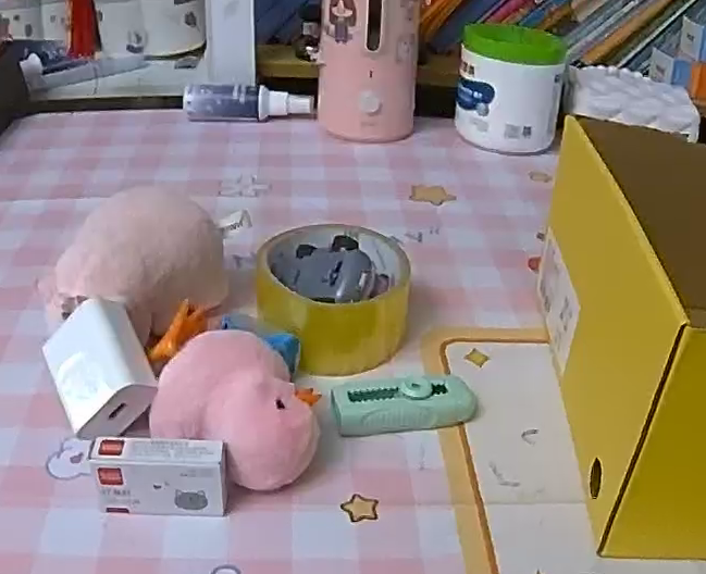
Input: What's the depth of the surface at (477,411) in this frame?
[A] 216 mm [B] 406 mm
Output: B
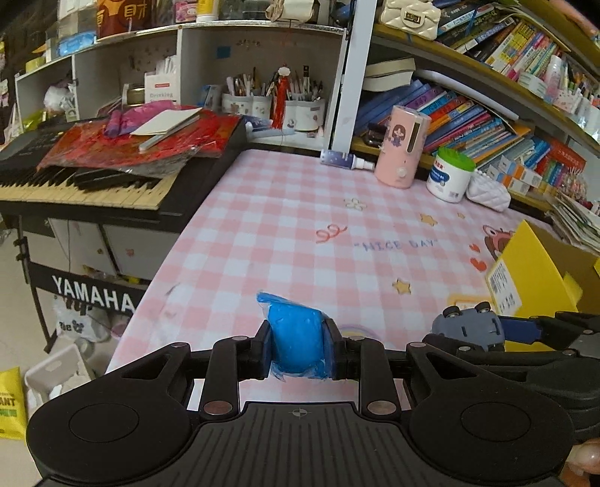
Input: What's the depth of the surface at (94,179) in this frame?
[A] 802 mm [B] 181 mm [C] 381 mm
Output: C
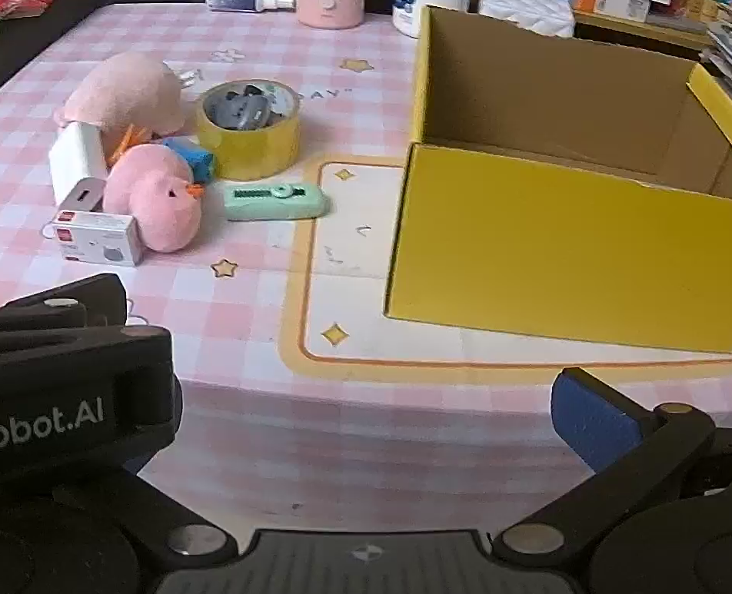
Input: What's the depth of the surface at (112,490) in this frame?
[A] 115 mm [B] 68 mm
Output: B
